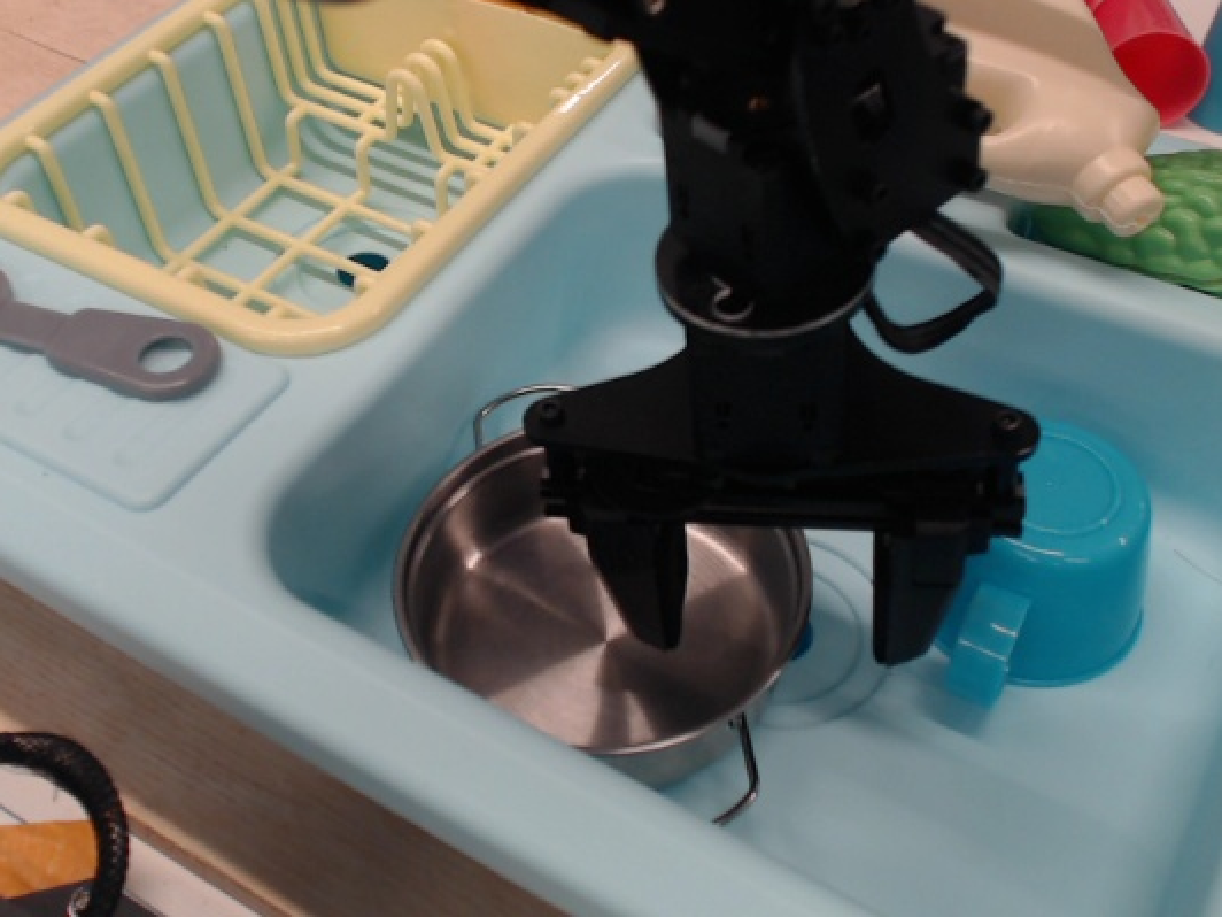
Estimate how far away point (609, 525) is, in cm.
29.0
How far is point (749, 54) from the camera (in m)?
0.194
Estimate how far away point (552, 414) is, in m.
0.291
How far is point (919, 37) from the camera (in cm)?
21.0
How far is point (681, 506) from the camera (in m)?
0.298
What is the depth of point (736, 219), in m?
0.231
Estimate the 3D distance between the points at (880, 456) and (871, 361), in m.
0.026
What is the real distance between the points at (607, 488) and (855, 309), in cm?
7.6
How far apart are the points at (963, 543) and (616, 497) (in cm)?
7.1
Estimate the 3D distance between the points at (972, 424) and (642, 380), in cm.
6.8
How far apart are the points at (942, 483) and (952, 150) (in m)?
0.076
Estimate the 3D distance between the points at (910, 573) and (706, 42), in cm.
14.2
